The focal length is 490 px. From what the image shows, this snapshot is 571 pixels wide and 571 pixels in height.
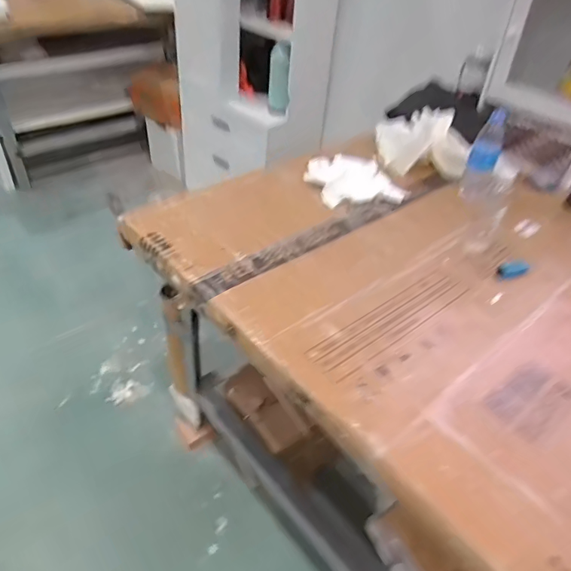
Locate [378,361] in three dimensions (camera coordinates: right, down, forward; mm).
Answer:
(150, 122, 783)

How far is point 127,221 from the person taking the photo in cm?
102.0

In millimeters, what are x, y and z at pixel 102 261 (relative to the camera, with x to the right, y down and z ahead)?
(-827, -107, 2199)

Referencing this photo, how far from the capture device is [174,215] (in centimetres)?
105.5

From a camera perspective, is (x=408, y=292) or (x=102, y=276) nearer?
(x=408, y=292)

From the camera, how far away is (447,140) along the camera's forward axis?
1.275 meters

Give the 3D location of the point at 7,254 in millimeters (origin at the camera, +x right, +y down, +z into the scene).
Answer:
(-1172, -132, 2046)

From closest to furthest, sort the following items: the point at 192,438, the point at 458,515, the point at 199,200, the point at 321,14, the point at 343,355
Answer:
the point at 458,515
the point at 343,355
the point at 199,200
the point at 192,438
the point at 321,14

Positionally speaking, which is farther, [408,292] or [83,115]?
[83,115]

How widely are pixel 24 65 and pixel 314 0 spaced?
139.7 cm

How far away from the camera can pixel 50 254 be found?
2122mm

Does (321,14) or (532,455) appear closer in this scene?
(532,455)

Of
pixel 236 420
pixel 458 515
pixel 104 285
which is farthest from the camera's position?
pixel 104 285

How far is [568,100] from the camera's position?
1.236 m

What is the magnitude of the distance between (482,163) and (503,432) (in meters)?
0.744

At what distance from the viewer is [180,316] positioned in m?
1.185

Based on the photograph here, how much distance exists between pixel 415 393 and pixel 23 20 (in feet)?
7.414

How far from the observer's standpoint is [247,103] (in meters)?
1.909

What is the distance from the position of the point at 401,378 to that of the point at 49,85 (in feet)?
7.384

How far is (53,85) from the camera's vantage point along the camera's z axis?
227.1 centimetres

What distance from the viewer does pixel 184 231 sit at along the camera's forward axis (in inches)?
41.40

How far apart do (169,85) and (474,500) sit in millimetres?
2162

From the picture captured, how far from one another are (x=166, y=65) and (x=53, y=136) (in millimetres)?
723
